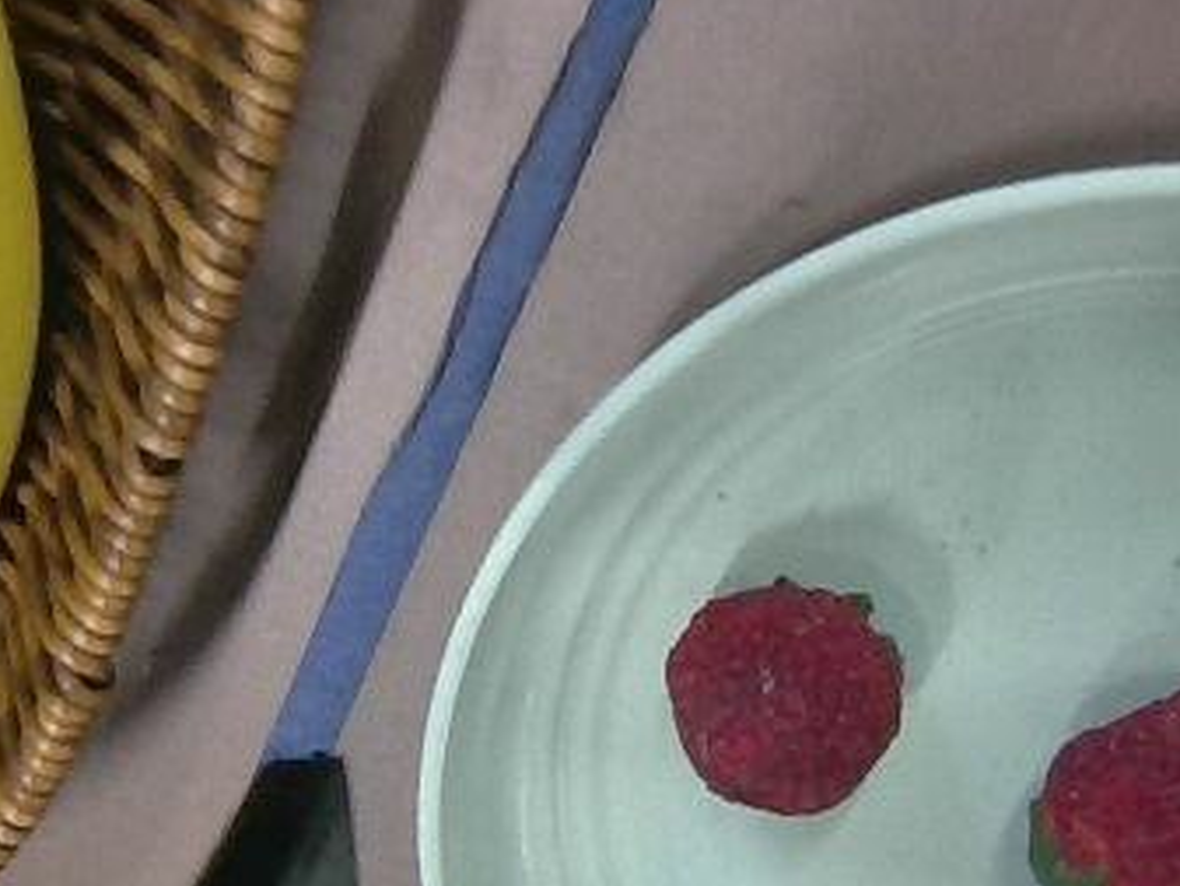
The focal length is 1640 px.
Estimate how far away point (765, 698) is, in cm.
20.5
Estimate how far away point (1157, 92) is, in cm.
20.1
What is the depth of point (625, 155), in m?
0.215
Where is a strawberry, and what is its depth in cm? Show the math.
Location: (786, 677)
Edge pixels: (681, 731), (902, 663)
Size in pixels = √((902 - 681)² + (731 - 663)²) = 231 px
Physical size ≈ 3.0 cm
Depth = focal length × physical size / size in pixels = 1640 × 3.0 / 231 = 21.3 cm
